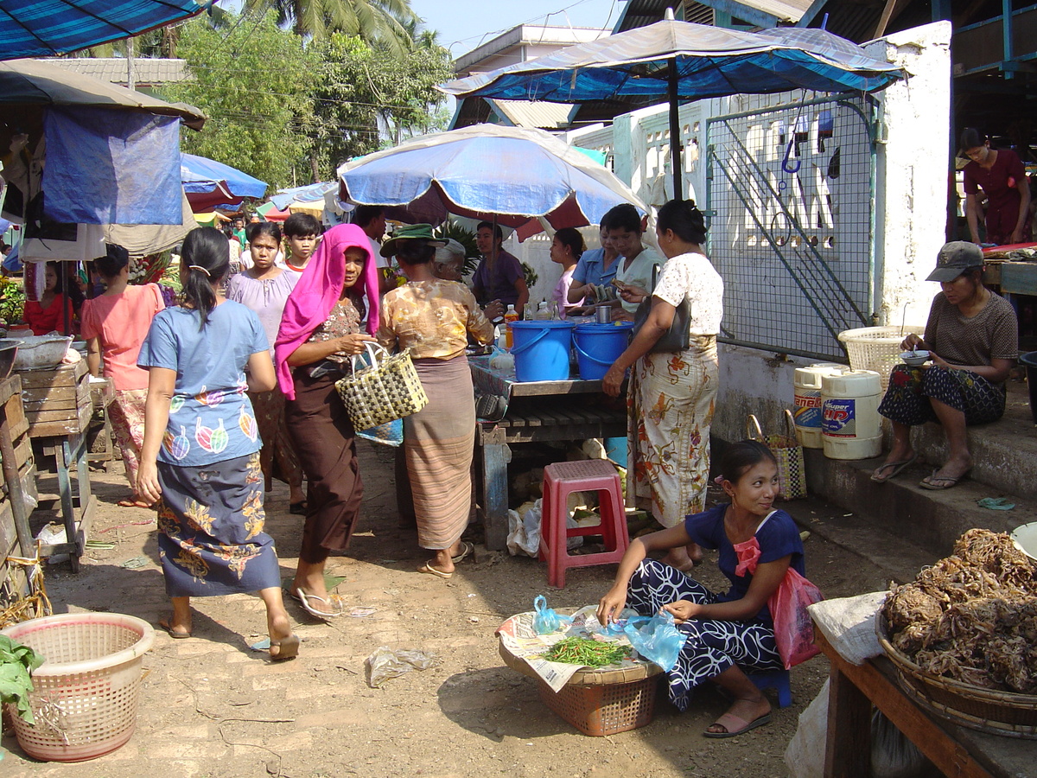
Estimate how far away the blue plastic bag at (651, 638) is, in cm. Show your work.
Edges: (627, 620), (678, 656)
Actual span ≈ 22.8 cm
Span in the image = √((678 − 627)² + (656 − 620)²) = 62 px
Focal length ≈ 880 px
Distance = focal length × actual span / span in the image = 880 × 22.8 / 62 = 323.6 cm
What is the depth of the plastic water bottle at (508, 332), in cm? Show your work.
Edges: (509, 304), (509, 350)
Actual span ≈ 36.2 cm
Span in the image = 350 − 304 = 46 px
Distance = focal length × actual span / span in the image = 880 × 36.2 / 46 = 692.5 cm
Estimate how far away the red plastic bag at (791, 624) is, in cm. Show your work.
Edges: (788, 568), (807, 660)
Actual span ≈ 35.2 cm
Span in the image = √((807 − 788)² + (660 − 568)²) = 94 px
Distance = focal length × actual span / span in the image = 880 × 35.2 / 94 = 329.5 cm
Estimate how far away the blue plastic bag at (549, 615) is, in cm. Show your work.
Edges: (541, 594), (541, 634)
Actual span ≈ 16.2 cm
Span in the image = 634 − 594 = 40 px
Distance = focal length × actual span / span in the image = 880 × 16.2 / 40 = 356.4 cm
